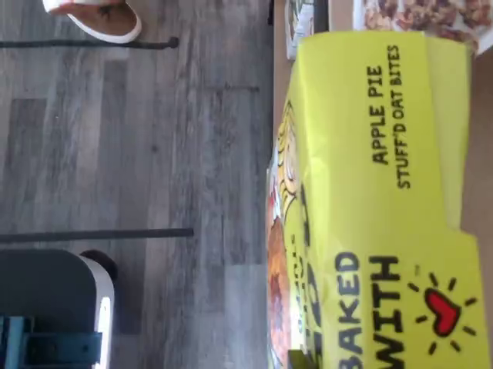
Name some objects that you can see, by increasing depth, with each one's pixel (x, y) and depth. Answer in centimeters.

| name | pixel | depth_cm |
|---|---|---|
| food package | [299, 14] | 87.2 |
| brown shoe | [119, 23] | 110.4 |

